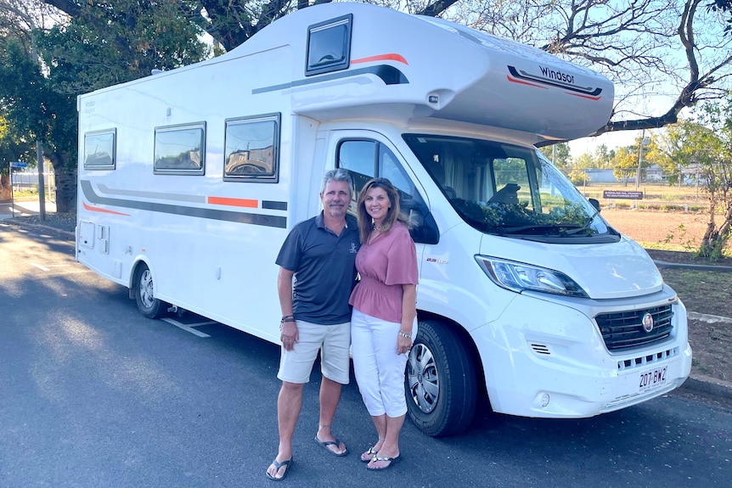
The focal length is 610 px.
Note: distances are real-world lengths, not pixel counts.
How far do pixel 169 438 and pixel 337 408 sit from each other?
4.38 ft

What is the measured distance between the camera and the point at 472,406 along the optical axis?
4.19 m

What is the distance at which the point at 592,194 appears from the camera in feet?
109

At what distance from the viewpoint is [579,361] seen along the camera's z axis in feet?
12.2

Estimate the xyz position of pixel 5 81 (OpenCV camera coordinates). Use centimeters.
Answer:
(-1046, -471, 1762)

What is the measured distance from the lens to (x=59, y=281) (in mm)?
10406

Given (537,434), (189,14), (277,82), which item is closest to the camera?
(537,434)

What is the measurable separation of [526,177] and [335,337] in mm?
2270

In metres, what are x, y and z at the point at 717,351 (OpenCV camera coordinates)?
(3.61, 1.11, 6.25)

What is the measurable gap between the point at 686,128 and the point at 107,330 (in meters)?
10.6

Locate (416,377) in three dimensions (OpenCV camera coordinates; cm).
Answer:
(37, 98, 448)

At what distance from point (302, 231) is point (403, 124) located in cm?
141

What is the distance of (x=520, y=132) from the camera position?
17.4ft

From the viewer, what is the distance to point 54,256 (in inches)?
536

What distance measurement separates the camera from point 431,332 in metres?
4.29

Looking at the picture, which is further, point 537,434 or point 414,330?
point 537,434

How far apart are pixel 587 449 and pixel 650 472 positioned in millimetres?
442

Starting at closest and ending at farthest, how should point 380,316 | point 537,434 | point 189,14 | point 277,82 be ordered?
point 380,316 → point 537,434 → point 277,82 → point 189,14

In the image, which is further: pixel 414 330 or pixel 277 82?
pixel 277 82

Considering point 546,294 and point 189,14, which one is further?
point 189,14

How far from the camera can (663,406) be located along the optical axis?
523 centimetres

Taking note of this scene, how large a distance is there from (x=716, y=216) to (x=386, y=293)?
35.8 feet

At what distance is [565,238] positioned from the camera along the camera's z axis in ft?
14.1
